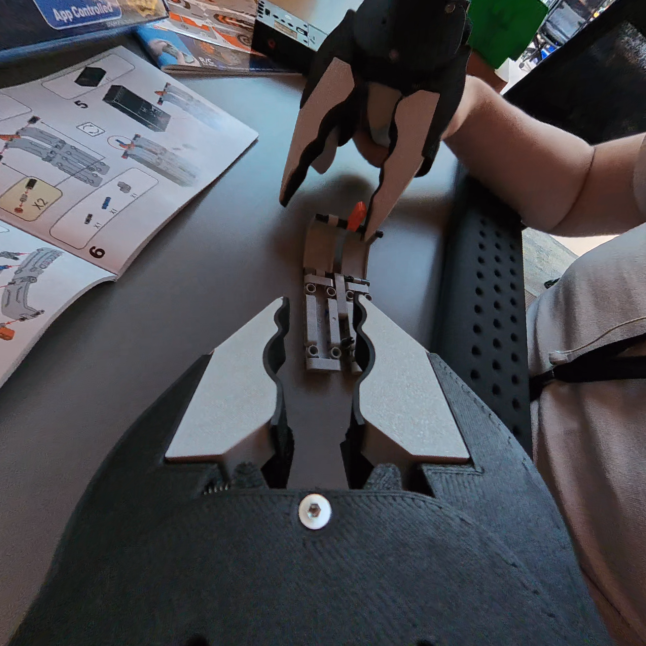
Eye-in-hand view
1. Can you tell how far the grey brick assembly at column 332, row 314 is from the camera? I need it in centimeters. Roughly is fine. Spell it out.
Nineteen centimetres.
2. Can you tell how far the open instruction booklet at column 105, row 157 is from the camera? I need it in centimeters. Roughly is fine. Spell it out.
Eighteen centimetres.
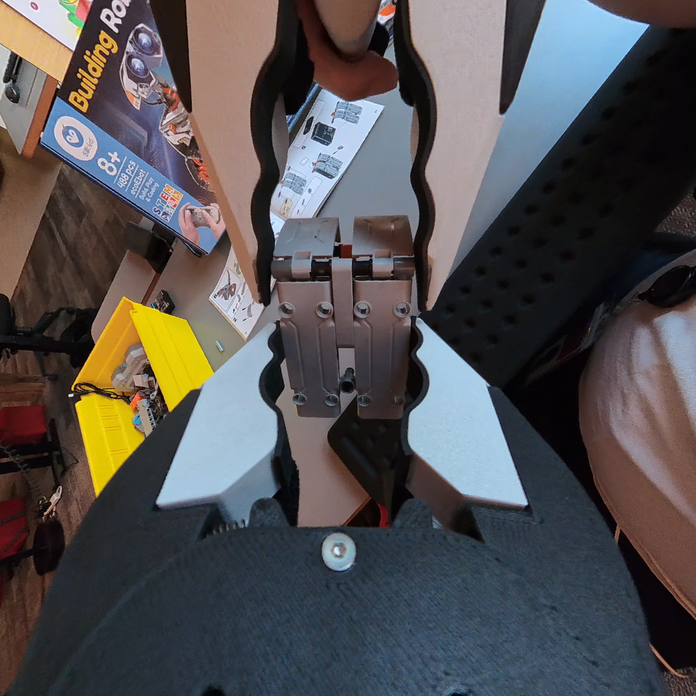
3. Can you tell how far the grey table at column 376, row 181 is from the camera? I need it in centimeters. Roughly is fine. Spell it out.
Thirty-six centimetres.
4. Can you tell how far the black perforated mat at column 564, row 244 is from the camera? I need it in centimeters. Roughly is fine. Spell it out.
Twenty-four centimetres.
